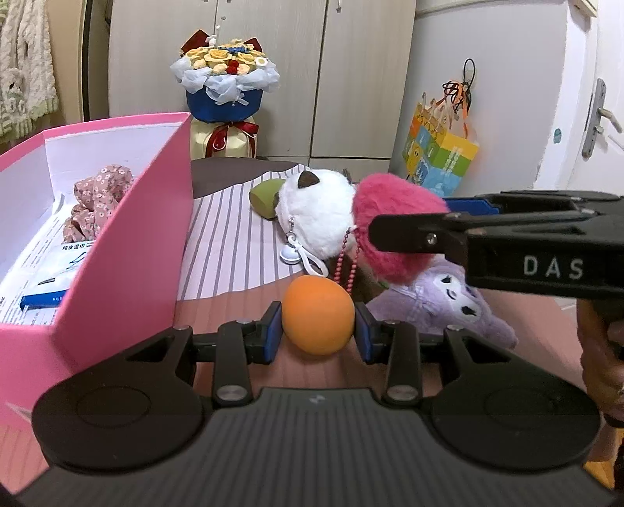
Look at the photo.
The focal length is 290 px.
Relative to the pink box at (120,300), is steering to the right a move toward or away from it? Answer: Away from
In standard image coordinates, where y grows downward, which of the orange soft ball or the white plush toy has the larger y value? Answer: The orange soft ball
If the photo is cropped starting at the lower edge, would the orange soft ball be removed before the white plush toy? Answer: Yes
